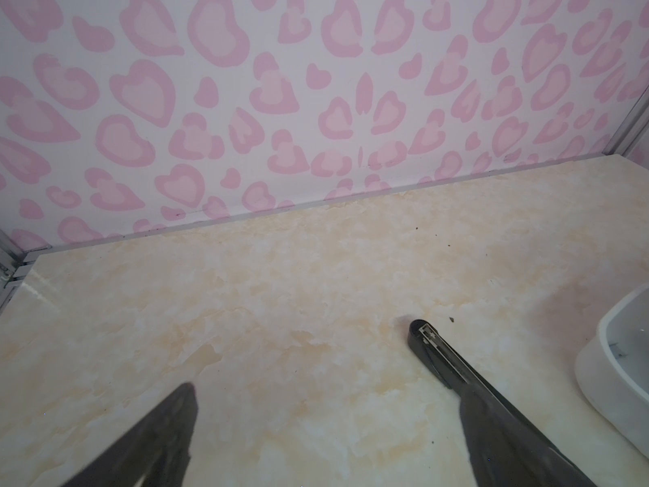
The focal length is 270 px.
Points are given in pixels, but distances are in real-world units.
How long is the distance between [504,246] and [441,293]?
0.141m

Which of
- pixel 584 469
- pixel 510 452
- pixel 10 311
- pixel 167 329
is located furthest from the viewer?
pixel 10 311

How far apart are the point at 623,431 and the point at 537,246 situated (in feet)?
0.762

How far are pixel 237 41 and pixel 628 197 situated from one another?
27.11 inches

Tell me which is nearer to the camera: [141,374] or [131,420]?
[131,420]

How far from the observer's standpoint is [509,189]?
50.7cm

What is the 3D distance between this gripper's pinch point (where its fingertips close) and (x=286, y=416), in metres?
0.210

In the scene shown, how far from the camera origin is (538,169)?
54.9 cm

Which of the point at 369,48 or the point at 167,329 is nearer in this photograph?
the point at 167,329

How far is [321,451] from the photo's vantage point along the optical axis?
0.250 metres

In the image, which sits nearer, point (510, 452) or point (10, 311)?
point (510, 452)

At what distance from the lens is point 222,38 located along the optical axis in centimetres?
33.9

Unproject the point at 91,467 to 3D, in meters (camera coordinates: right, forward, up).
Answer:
(-0.053, 0.062, -0.048)

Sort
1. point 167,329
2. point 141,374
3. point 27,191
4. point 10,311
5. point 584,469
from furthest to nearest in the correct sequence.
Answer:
point 27,191, point 10,311, point 167,329, point 141,374, point 584,469

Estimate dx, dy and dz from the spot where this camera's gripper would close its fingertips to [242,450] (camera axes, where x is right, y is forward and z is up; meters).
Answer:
(-0.075, 0.158, -0.128)

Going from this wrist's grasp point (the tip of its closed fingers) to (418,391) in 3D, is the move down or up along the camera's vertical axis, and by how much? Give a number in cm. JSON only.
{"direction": "down", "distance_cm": 9.2}

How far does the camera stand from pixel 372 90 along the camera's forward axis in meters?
0.419

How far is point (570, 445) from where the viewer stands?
0.247 metres

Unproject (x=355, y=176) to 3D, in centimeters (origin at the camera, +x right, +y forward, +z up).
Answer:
(5.8, 51.1, 11.8)

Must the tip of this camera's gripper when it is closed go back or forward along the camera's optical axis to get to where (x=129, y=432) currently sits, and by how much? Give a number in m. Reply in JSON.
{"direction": "back", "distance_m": 0.022}

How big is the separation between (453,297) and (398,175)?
260 millimetres

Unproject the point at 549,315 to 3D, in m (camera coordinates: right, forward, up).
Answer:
(0.277, 0.333, -0.083)

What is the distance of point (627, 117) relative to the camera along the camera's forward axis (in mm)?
568

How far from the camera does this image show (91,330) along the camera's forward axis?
1.110ft

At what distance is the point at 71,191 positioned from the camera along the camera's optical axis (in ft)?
1.352

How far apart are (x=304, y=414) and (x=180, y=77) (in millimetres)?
405

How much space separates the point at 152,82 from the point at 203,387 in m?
0.353
